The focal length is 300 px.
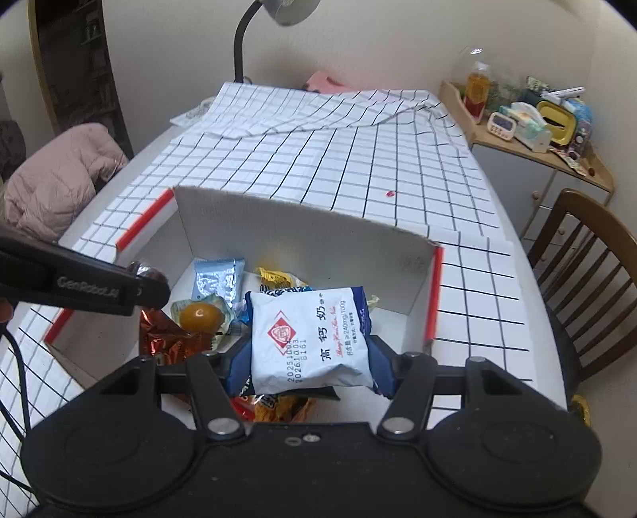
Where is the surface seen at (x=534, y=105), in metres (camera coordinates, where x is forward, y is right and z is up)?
(0.625, 0.698, 0.525)

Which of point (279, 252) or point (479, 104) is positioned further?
point (479, 104)

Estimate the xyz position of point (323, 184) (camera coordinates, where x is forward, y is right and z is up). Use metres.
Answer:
(0.483, 0.017, 0.146)

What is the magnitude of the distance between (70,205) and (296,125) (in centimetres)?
74.8

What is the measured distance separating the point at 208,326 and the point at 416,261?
0.208 meters

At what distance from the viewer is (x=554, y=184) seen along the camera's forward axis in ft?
2.059

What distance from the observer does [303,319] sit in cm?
14.5

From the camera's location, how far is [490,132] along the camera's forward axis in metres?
0.650

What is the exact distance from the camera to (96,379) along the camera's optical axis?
0.221 metres

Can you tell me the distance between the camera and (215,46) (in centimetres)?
76.3

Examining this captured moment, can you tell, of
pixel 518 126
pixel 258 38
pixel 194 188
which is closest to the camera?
pixel 194 188

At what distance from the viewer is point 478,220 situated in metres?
0.432

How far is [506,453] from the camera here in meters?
0.041

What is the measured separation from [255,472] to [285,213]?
0.248 meters

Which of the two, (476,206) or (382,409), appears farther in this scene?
(476,206)

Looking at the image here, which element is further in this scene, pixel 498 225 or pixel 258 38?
pixel 258 38

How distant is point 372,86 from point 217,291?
0.890 metres

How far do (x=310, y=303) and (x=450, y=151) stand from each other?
0.610 metres

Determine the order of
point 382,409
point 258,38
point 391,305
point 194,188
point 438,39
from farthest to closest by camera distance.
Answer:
point 258,38
point 438,39
point 391,305
point 194,188
point 382,409

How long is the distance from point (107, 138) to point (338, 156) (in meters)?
0.915

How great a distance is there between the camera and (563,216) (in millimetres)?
569

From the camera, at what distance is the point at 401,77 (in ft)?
2.611

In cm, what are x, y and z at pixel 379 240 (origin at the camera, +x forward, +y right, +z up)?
(25.8, 5.9, 2.8)
